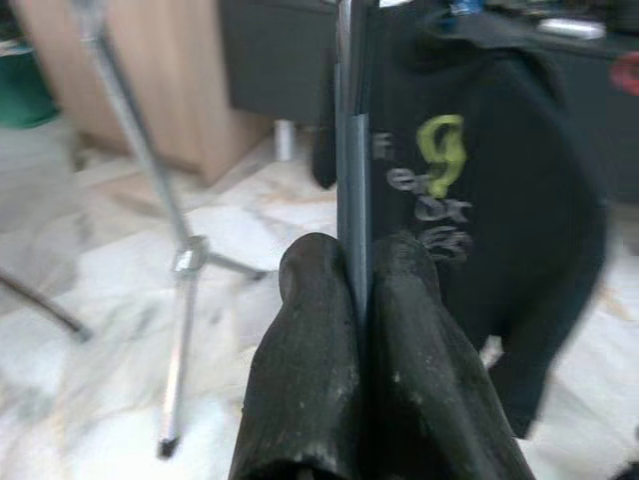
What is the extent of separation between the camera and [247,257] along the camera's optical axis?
1049mm

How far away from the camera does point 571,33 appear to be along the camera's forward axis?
0.84m

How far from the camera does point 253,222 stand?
1147 mm

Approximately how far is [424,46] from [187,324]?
0.58 m

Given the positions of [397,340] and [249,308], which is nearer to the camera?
[397,340]

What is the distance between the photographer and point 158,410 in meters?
0.77

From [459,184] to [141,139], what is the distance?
406 millimetres

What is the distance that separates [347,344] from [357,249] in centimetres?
2.1

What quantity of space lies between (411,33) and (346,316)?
0.996ft

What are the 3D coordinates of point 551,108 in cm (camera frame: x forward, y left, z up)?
(25.9, -15.0, 8.7)

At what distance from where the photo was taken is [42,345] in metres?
0.86

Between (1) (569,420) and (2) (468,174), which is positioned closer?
(2) (468,174)

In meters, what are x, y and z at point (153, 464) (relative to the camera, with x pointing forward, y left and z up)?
(0.702, 0.294, -0.388)

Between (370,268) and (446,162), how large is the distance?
290mm

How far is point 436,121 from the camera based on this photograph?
0.33 m

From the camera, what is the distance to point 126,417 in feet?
2.49

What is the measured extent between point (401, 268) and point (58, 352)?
3.232ft

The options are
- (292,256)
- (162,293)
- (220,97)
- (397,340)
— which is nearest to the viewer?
(397,340)

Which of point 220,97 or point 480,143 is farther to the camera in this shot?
point 220,97

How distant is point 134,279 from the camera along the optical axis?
98.5cm

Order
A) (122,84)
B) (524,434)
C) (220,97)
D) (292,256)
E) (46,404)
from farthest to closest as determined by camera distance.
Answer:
(220,97) > (46,404) > (122,84) > (524,434) > (292,256)

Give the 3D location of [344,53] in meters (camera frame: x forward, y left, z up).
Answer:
(0.073, -0.005, 0.035)

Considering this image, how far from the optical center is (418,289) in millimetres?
71
